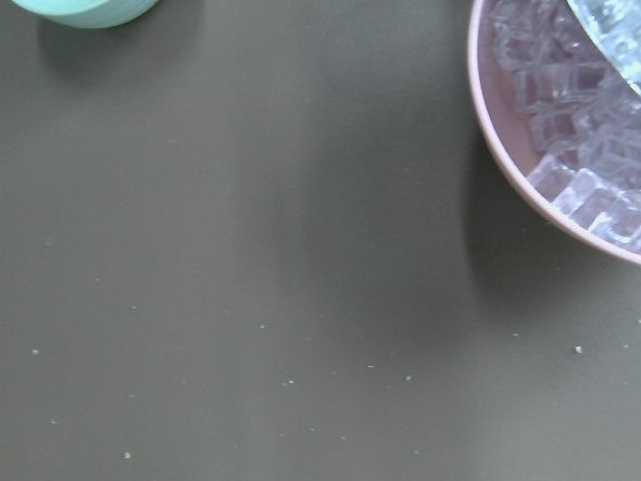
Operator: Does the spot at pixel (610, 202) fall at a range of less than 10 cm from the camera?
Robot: No.
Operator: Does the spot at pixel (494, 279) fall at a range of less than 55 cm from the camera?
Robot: Yes.
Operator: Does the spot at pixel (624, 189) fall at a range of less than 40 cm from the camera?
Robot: Yes.
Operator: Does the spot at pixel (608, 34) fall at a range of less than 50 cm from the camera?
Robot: Yes.
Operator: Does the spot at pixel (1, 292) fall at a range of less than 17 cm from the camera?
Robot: No.
